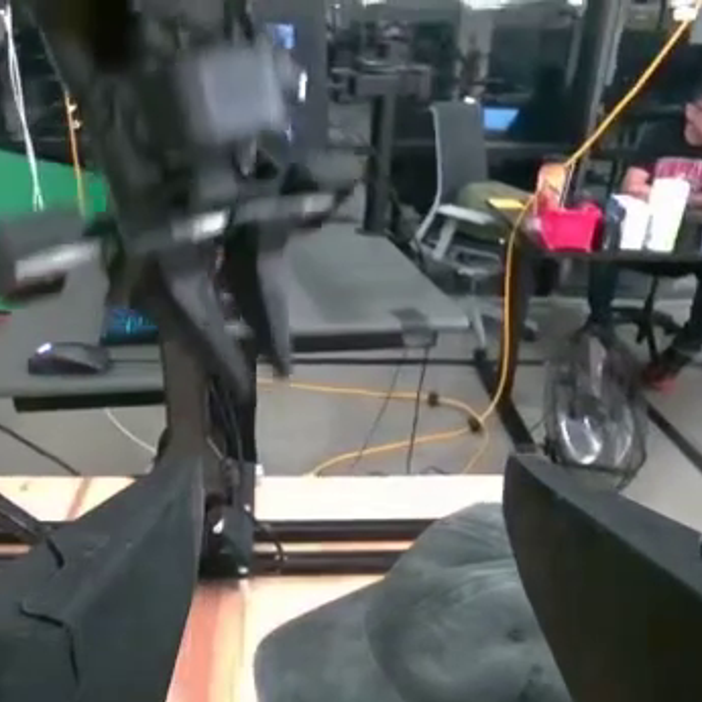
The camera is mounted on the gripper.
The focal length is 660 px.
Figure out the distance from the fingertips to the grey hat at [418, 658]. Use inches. 12.4 inches
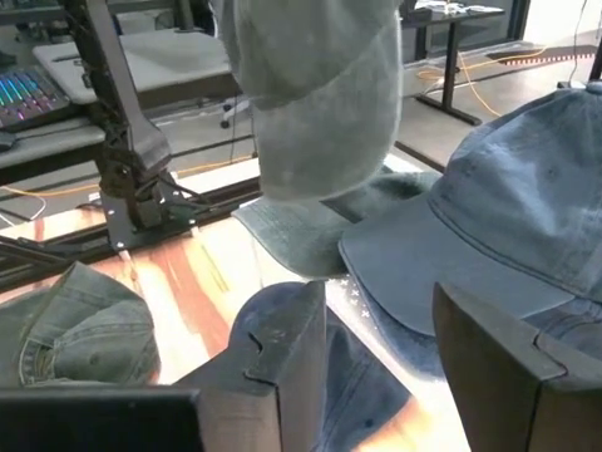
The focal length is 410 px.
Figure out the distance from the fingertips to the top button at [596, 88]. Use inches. 10.4 inches
